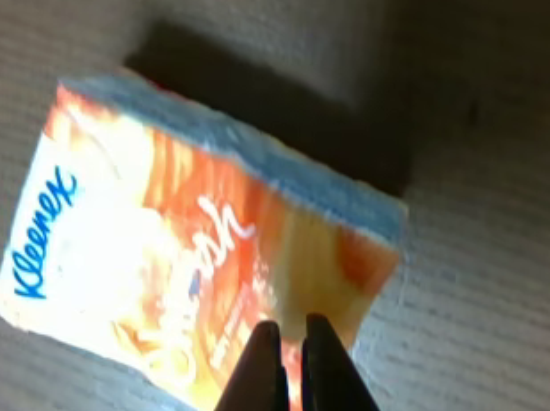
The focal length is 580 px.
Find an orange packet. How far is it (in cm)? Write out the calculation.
Position in the image: (191, 235)
Edges: (27, 178), (357, 329)
Size in pixels = √((357 − 27)² + (329 − 178)²) = 363 px
Real size ≈ 6.6 cm
Distance from the camera = focal length × real size / size in pixels = 580 × 6.6 / 363 = 10.5 cm
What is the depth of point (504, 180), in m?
0.123
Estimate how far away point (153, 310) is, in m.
0.111
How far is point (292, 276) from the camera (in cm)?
10.2
